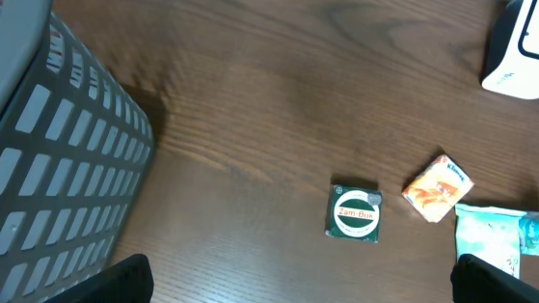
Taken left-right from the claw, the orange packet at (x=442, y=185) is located 179 mm to the right.
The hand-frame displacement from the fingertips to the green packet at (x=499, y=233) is 249 mm to the right, 177 mm down and 237 mm forward.
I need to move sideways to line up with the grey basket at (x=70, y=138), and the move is 155 mm to the left.
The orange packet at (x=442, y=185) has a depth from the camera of 389 mm.
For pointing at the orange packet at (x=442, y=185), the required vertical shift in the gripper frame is down.
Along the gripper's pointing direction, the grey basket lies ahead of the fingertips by 126 mm.
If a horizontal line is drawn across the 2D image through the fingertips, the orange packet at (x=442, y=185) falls above it.
